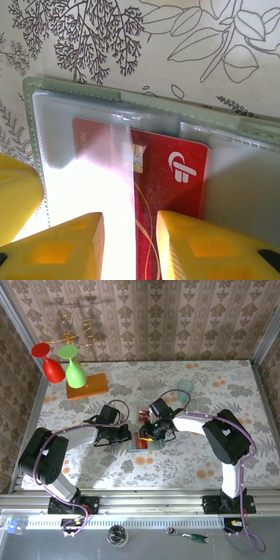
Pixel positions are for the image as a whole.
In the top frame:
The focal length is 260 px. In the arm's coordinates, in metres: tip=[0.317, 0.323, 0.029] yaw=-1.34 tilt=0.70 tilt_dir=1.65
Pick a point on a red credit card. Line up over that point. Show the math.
Red credit card: pixel (175, 165)
Where the gripper would land: (145, 211)
Gap right in the picture: about 0.012 m
Gap up in the picture: about 0.023 m
Picture right, in the arm's axes = (cos(yaw), sin(yaw)) = (cos(-1.34), sin(-1.34)) = (0.229, -0.973)
Picture up, in the arm's axes = (-sin(yaw), cos(yaw)) = (0.973, 0.229)
Move = gap right * picture right + gap up * picture up = 0.012 * (0.229, -0.973) + 0.023 * (0.973, 0.229) = (0.025, -0.006) m
Target = tip + move = (0.317, 0.323) + (0.025, -0.006) = (0.342, 0.317) m
Length of the move = sqrt(0.025^2 + (-0.006)^2) = 0.026 m
Lined up before moving (within 0.02 m)? 0.026 >= 0.02, so no
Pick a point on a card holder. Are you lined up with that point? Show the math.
Card holder: pixel (32, 115)
Where the gripper would land: (145, 211)
Gap right in the picture: about -0.079 m
Gap up in the picture: about 0.023 m
Picture right, in the arm's axes = (cos(yaw), sin(yaw)) = (cos(-1.34), sin(-1.34)) = (0.229, -0.973)
Picture up, in the arm's axes = (-sin(yaw), cos(yaw)) = (0.973, 0.229)
Move = gap right * picture right + gap up * picture up = -0.079 * (0.229, -0.973) + 0.023 * (0.973, 0.229) = (0.004, 0.082) m
Target = tip + move = (0.317, 0.323) + (0.004, 0.082) = (0.321, 0.405) m
Length of the move = sqrt(0.004^2 + 0.082^2) = 0.082 m
Lined up (within 0.02 m)? 0.082 >= 0.02, so no
